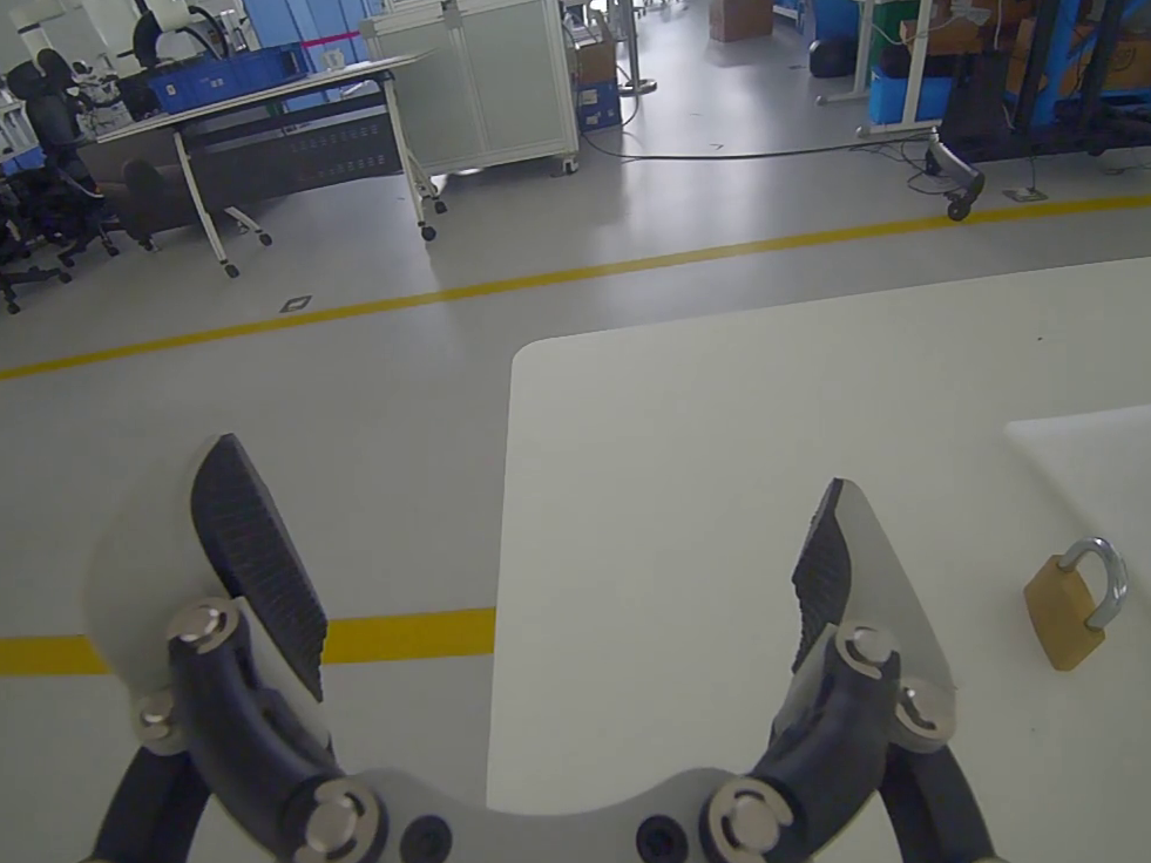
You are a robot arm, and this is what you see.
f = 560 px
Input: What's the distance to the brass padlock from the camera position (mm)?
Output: 246
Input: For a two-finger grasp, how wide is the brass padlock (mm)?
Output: 37
